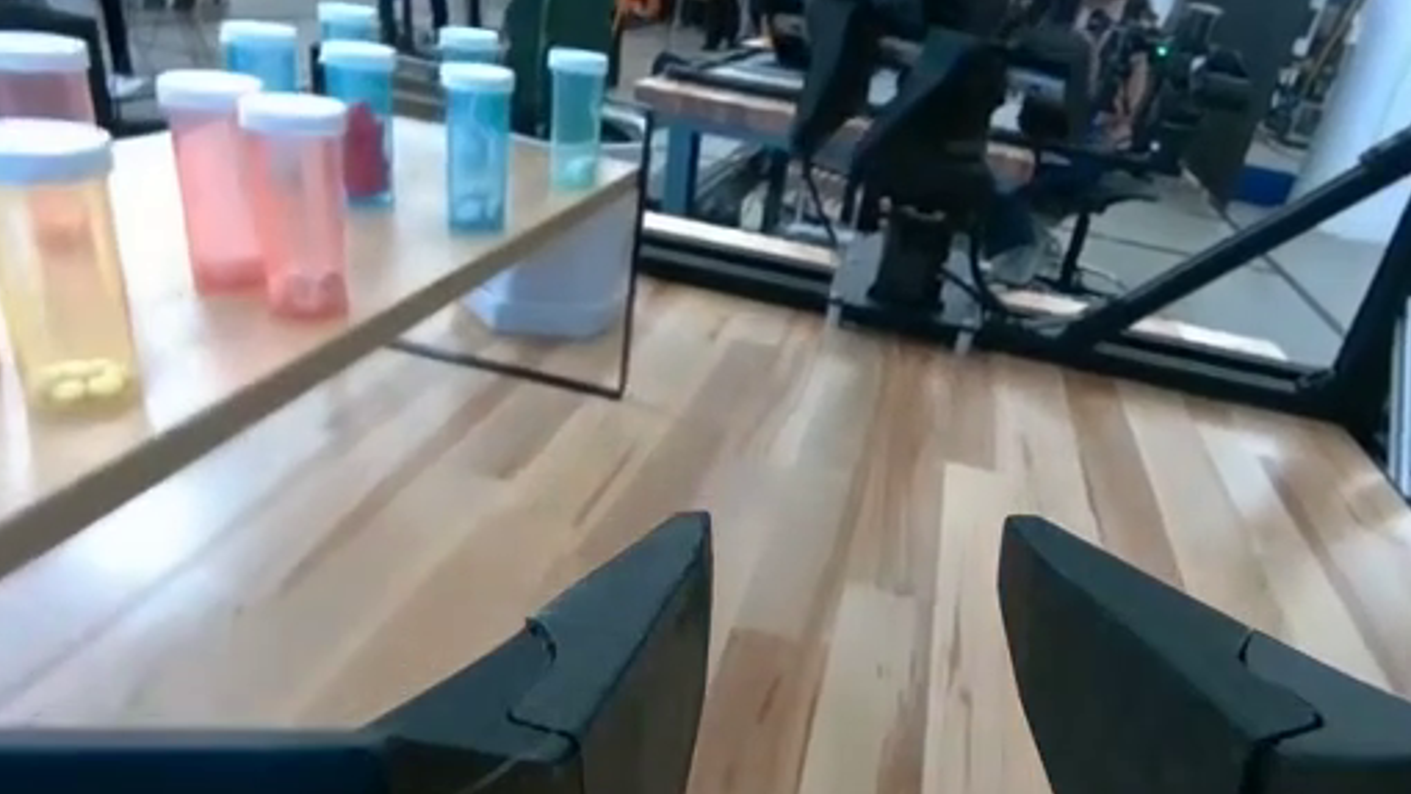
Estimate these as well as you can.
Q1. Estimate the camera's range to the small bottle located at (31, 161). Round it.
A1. 18 cm

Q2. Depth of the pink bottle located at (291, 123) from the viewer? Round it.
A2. 24 cm

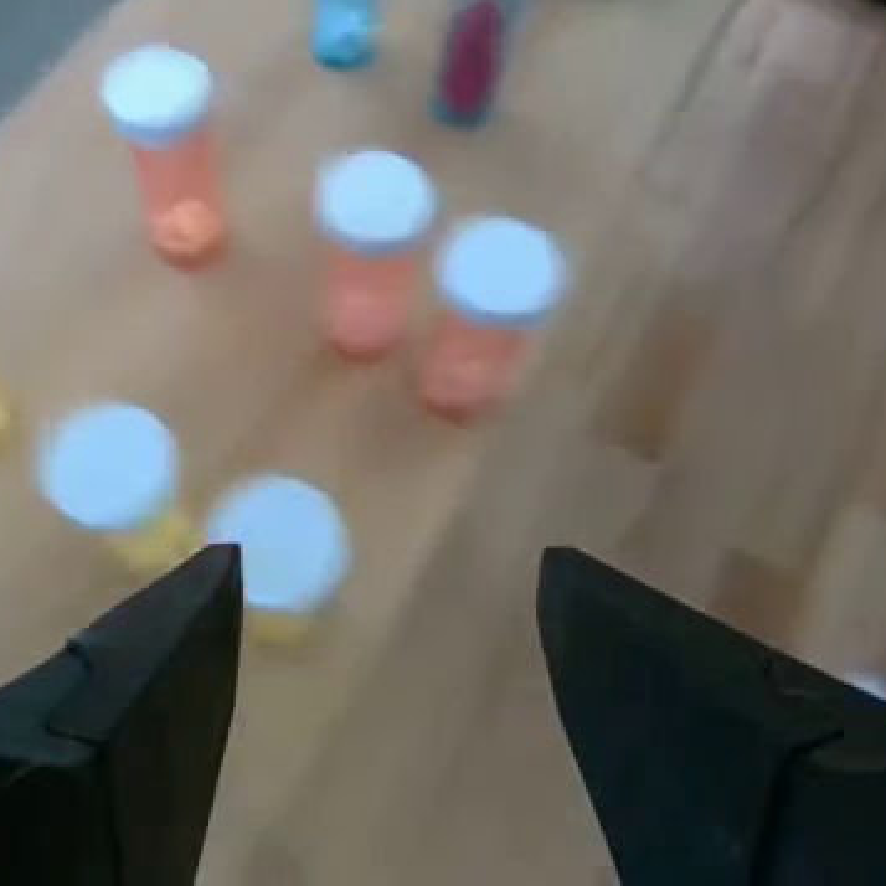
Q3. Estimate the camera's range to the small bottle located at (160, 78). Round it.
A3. 20 cm

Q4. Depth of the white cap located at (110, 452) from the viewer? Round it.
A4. 16 cm

